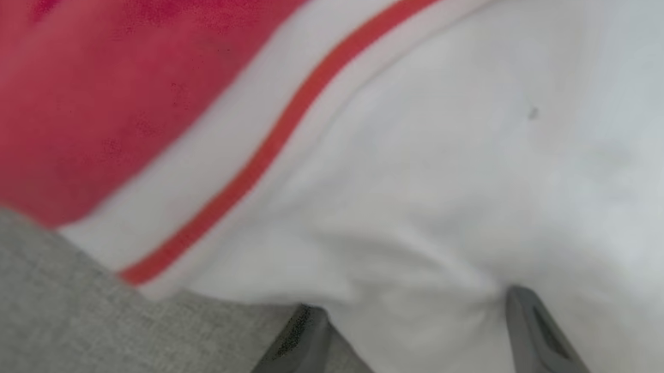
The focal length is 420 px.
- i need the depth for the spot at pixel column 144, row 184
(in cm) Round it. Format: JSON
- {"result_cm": 9}
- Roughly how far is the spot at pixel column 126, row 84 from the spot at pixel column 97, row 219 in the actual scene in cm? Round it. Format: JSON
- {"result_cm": 3}
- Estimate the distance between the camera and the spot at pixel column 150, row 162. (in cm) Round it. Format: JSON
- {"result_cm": 9}
